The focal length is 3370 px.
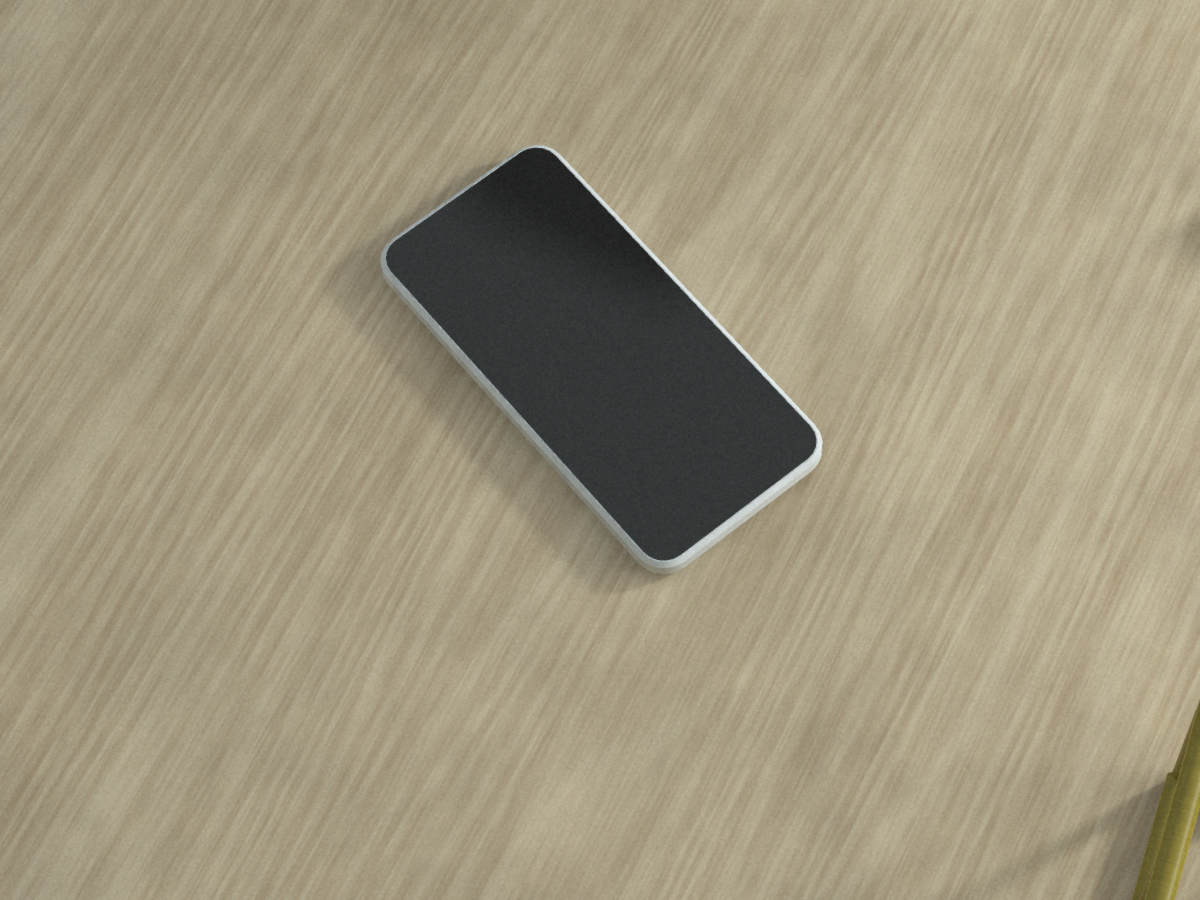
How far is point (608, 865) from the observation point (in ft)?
3.479

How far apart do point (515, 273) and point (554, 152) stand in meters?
0.050

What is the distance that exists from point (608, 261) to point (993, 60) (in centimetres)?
16.0

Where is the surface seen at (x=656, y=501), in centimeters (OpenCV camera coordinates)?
(1.9, 1.7, 110.6)

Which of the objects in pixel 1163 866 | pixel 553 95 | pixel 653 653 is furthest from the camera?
pixel 553 95

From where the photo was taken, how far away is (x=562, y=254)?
1.147 meters

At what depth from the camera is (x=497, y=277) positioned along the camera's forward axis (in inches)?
45.02

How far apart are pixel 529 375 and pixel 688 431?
0.187 ft

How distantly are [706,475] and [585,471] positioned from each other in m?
0.040

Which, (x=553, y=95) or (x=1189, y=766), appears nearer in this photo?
(x=1189, y=766)

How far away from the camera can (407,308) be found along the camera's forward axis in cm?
114.8

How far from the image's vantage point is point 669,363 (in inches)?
44.40

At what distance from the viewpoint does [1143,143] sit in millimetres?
1171

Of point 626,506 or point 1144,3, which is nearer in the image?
point 626,506

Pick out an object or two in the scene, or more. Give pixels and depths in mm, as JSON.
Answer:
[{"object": "phone", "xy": [601, 358], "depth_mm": 1129}]

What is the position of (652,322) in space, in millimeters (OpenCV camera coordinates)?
(18, -43, 1135)

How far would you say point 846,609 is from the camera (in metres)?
1.097

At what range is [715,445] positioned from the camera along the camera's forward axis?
43.87 inches
